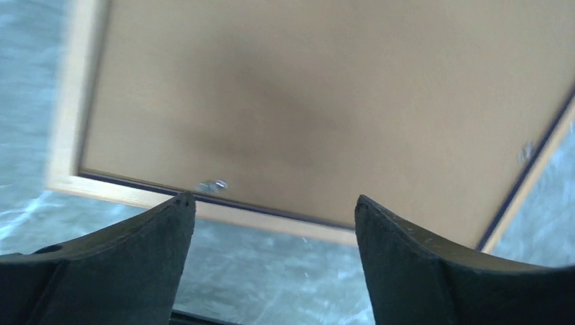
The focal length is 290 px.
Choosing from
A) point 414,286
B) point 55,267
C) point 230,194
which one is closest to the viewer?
point 55,267

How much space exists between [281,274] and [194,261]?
87 mm

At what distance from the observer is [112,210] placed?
0.768ft

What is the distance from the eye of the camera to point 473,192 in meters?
0.309

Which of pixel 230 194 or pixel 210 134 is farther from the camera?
pixel 230 194

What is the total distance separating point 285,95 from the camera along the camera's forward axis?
22.4 centimetres

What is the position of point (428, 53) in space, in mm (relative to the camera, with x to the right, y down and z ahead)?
(118, -92, 241)

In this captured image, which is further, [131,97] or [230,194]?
[230,194]

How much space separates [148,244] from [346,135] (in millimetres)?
186

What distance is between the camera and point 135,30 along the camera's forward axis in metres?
0.188

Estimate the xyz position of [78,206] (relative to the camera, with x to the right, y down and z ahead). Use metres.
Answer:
(-0.163, 0.033, 0.227)

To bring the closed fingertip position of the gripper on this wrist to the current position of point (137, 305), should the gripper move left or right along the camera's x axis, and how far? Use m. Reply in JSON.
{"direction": "left", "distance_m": 0.041}

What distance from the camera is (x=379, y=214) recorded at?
11.2 centimetres

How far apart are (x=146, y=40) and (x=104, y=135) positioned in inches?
2.81

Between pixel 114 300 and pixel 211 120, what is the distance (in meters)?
0.155

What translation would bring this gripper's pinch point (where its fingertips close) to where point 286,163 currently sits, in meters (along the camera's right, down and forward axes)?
(0.006, -0.018, 0.095)

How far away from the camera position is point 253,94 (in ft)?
0.716

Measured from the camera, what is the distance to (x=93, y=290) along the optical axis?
71mm

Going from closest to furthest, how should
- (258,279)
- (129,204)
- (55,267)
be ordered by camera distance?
(55,267)
(129,204)
(258,279)

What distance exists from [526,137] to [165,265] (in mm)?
357

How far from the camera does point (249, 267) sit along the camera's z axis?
285 mm

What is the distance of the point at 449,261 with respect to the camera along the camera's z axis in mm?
68

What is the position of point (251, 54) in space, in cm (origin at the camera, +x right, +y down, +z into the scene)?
(-2.5, -7.9, 20.9)

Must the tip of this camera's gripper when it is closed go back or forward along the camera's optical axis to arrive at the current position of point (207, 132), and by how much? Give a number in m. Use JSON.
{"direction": "forward", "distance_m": 0.070}

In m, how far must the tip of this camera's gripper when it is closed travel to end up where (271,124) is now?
0.094

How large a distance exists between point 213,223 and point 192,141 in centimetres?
8.1

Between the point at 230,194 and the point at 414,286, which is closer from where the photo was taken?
the point at 414,286
